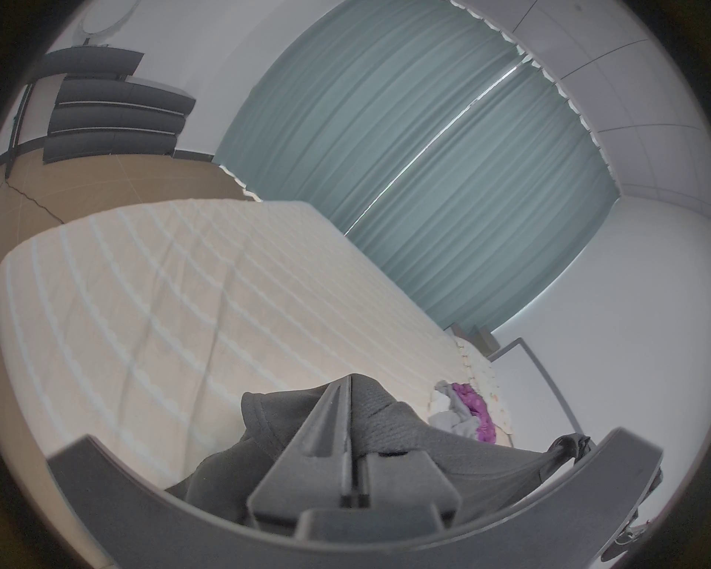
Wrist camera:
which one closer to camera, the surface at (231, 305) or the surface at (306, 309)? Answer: The surface at (231, 305).
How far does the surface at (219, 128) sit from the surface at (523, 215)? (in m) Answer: 2.871 m.
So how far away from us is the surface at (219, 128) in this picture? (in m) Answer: 1.284 m.
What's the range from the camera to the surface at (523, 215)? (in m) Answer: 1.212 m.
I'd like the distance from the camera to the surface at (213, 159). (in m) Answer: 1.512 m.
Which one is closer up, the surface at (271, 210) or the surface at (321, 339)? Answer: The surface at (321, 339).
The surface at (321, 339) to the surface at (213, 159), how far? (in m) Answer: 2.289 m.
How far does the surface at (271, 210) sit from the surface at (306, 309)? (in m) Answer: 0.536 m.
